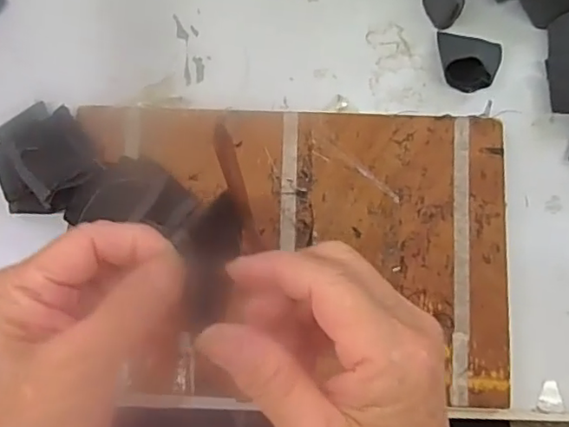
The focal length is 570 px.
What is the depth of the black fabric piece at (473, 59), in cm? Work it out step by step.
Edge pixels: (439, 56), (502, 56)
Physical size: about 4.1 cm
Size in the image = 502 - 439 = 63 px
Depth = focal length * physical size / size in the image = 570 * 4.1 / 63 = 37.1 cm
